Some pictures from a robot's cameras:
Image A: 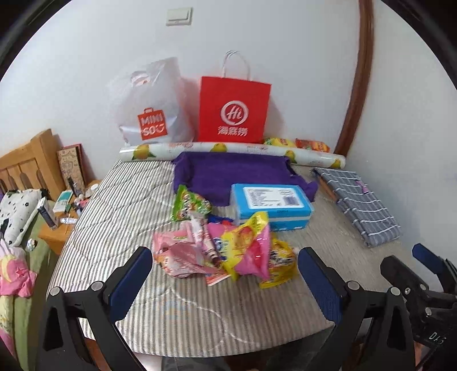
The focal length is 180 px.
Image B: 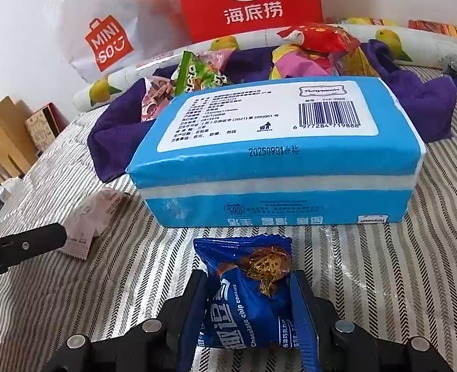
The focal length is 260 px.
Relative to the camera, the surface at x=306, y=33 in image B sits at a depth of nineteen centimetres.
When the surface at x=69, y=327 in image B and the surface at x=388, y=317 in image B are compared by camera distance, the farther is the surface at x=69, y=327 in image B.
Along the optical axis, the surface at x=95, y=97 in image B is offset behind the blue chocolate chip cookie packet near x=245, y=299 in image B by thirty-four centimetres.
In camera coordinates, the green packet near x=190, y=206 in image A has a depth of thirty-three centimetres.
